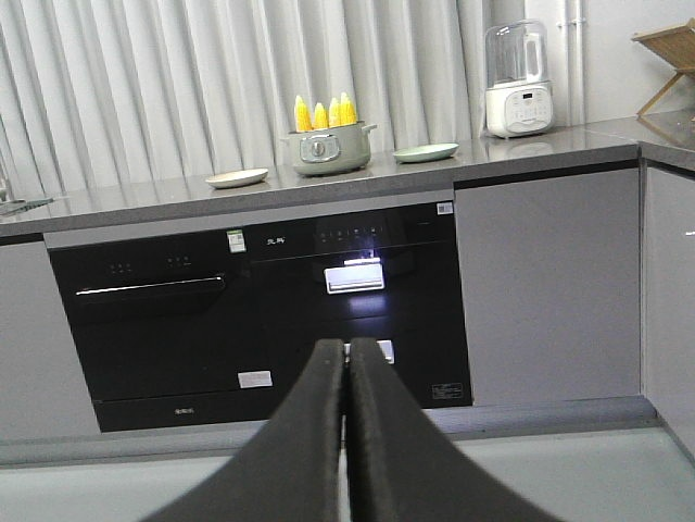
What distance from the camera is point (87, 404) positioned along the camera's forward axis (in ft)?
5.681

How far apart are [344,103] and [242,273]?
601 millimetres

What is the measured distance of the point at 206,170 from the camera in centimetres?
214.2

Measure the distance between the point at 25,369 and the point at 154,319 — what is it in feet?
1.568

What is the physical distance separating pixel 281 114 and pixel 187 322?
0.865 metres

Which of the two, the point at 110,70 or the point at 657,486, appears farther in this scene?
the point at 110,70

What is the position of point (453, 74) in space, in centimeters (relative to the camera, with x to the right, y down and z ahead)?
(37.8, -60.8, 191.8)

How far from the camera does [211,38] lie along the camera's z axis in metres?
2.008

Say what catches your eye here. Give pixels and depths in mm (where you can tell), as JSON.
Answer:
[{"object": "pot", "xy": [325, 151], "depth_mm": 1532}, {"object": "table", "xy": [131, 197]}]

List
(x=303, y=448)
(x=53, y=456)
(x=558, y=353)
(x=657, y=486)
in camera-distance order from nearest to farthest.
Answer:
1. (x=303, y=448)
2. (x=657, y=486)
3. (x=558, y=353)
4. (x=53, y=456)

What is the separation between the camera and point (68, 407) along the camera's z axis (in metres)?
1.741

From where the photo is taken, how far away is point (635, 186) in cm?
137.8

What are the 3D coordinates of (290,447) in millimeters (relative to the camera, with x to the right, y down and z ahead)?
(-8, 28, 74)

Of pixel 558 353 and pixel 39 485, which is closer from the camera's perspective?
pixel 558 353

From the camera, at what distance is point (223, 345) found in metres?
1.628

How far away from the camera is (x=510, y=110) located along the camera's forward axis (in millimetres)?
1754

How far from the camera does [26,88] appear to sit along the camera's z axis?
2108mm

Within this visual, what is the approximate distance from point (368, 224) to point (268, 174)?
0.532 metres
